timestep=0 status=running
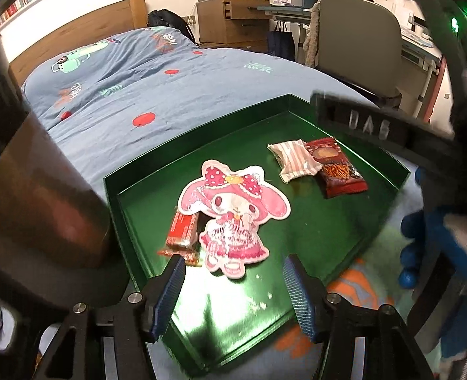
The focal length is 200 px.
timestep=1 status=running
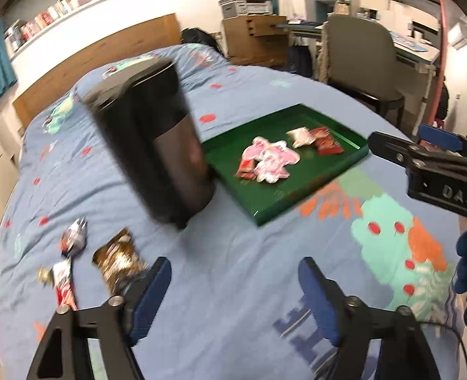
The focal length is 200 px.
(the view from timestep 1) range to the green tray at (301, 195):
297 millimeters.
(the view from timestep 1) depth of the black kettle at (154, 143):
220 millimeters.
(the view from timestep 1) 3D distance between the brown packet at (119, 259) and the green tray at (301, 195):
292 millimeters.
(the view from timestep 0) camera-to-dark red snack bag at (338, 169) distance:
212 millimeters.
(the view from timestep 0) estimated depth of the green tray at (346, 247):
161 millimeters.
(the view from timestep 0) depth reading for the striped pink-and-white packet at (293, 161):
208 millimeters.
